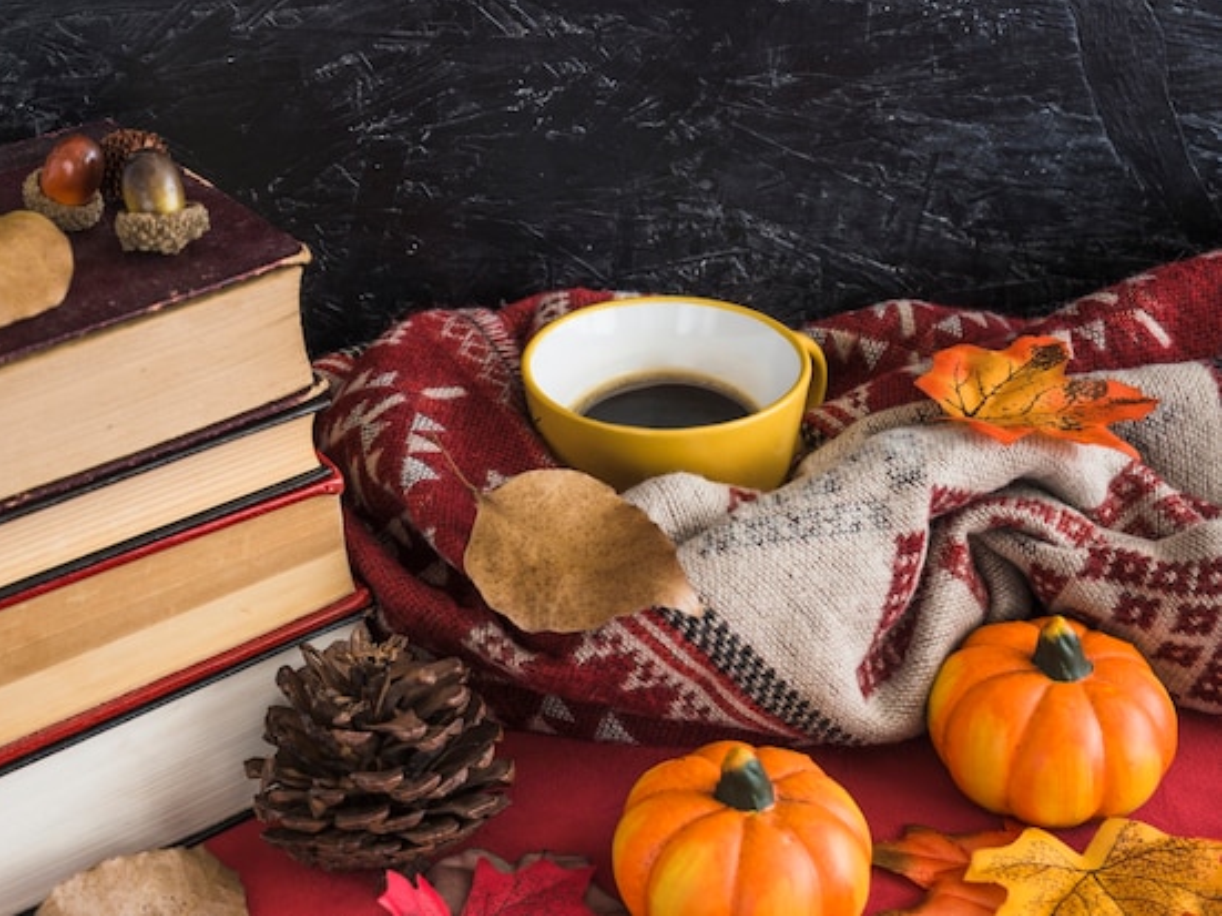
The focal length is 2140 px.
- Please determine how far apart the orange pumpkin located at (x=1052, y=721) and the acorn located at (x=156, y=207) are. I need it in centimetres. A rough figure will do.
- Looks like 32 centimetres.
- Distance of the yellow mug from the lens (centimetres)? A rough figure will do.
- Approximately 79 centimetres.
- Which is farther away in this picture, the orange pumpkin located at (x=1052, y=721) or the point at (x=546, y=160)?
- The point at (x=546, y=160) is more distant.
